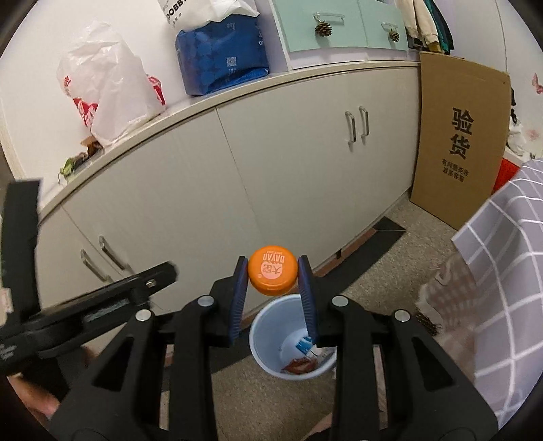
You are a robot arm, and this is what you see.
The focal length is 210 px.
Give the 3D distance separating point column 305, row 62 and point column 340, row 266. 80.6 cm
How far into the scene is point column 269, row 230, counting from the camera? 57.9 cm
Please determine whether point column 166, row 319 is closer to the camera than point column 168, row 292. Yes
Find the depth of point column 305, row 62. 50.1 cm
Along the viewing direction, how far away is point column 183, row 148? 35.8 cm
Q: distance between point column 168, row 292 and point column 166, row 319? 52.2 cm
